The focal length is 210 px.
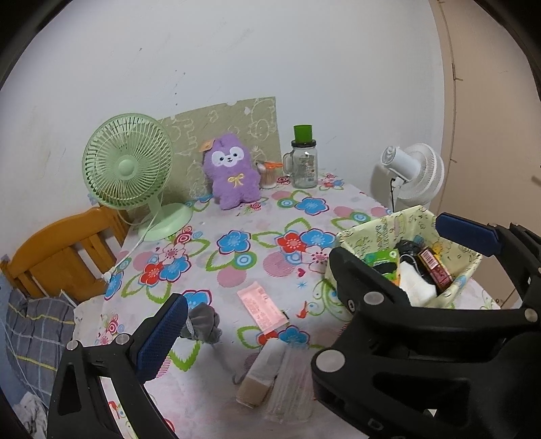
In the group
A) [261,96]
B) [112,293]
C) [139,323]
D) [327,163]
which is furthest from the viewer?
[327,163]

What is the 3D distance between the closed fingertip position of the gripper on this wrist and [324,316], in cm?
18.5

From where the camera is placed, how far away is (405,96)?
675 mm

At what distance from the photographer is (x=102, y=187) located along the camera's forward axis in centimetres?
33.0

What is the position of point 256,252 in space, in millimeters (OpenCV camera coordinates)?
(-31, 33, 407)

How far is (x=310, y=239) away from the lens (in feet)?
1.386

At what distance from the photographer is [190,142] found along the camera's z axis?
0.558 metres

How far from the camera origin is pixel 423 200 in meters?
0.664

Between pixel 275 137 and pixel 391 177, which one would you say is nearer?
pixel 275 137

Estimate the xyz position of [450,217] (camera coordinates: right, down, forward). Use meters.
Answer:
(0.128, -0.013, 0.109)

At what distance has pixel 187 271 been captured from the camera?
385 mm

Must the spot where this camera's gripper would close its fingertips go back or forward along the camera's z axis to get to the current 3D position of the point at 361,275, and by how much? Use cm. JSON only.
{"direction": "back", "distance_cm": 5.1}

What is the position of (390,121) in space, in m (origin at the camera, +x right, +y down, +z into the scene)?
(0.537, -0.523, 0.734)

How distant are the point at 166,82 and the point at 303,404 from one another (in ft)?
2.520

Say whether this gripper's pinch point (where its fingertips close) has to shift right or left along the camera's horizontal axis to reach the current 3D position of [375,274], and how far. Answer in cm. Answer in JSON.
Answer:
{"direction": "right", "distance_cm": 4.1}

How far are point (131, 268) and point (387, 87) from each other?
1.132 metres

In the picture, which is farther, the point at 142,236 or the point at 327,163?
the point at 327,163

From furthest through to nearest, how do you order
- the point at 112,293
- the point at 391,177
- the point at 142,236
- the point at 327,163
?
1. the point at 391,177
2. the point at 327,163
3. the point at 142,236
4. the point at 112,293

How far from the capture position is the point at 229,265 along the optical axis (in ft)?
1.265

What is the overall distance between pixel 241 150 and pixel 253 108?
158 mm

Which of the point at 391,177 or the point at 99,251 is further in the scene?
the point at 391,177

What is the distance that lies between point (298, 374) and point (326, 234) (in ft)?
0.943

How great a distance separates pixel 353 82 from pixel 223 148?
56.4 centimetres

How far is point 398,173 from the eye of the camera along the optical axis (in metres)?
0.703

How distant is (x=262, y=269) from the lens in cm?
37.1

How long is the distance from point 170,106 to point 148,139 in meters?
0.232

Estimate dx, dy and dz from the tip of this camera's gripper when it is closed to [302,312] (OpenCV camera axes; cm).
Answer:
(4.4, 7.7, 16.0)
